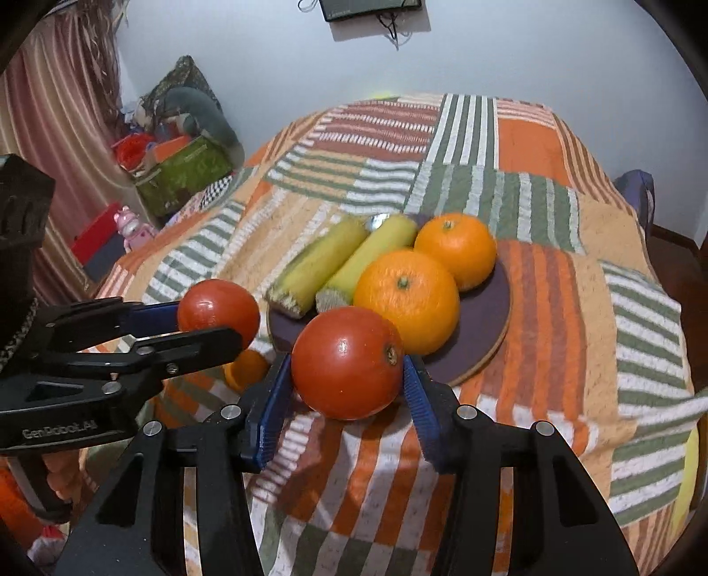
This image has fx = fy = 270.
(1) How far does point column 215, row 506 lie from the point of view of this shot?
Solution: 1.6 inches
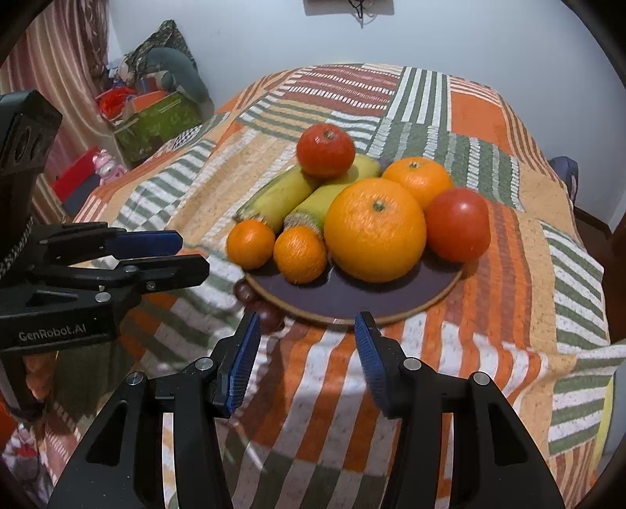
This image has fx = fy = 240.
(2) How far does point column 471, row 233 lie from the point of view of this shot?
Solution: 4.6 inches
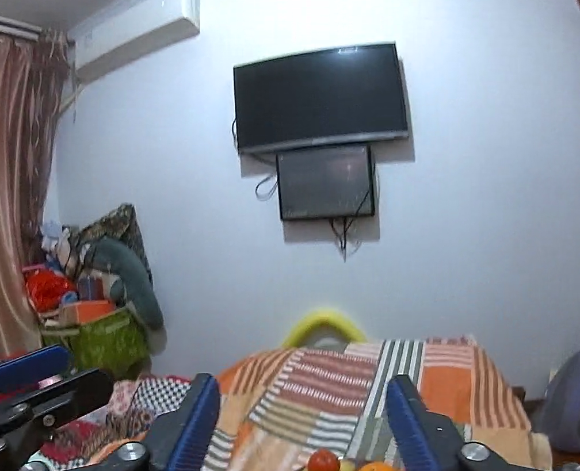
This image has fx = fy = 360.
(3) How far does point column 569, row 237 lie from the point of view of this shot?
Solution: 47.4 inches
